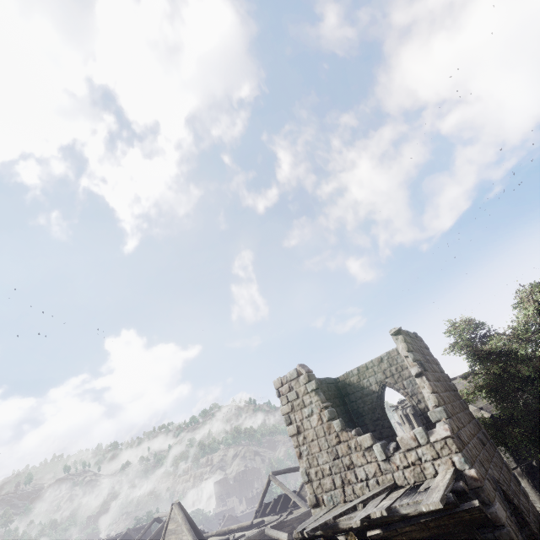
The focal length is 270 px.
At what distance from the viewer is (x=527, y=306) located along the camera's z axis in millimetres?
13469

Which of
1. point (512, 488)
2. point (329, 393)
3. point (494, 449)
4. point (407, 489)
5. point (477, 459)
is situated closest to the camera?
point (407, 489)

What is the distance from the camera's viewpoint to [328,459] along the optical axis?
10461 millimetres

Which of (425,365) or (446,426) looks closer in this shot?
(446,426)

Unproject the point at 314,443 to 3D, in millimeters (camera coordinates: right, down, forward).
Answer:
(1805, 7064, 11000)

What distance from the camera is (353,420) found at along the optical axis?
609 inches

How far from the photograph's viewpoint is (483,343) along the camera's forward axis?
1534 cm

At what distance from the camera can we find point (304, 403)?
11789 millimetres

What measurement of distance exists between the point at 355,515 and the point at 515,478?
835 cm

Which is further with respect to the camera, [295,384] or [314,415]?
[295,384]

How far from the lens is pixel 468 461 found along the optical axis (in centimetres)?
801

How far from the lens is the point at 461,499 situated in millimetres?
7719

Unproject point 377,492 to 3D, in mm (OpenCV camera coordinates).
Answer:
(3365, 6954, 8445)

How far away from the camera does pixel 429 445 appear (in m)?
8.59

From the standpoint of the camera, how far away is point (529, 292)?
13586 mm

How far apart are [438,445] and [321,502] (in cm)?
502

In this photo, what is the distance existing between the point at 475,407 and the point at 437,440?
50.1ft

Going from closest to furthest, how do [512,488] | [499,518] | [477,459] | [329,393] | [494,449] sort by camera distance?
1. [499,518]
2. [477,459]
3. [512,488]
4. [494,449]
5. [329,393]

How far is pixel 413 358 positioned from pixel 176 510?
69.6 feet

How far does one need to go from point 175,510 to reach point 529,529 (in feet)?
70.7

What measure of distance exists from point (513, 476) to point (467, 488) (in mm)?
6623

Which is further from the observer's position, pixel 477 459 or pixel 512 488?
pixel 512 488

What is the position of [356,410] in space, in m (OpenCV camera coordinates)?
(4.99, 8.10, 15.57)
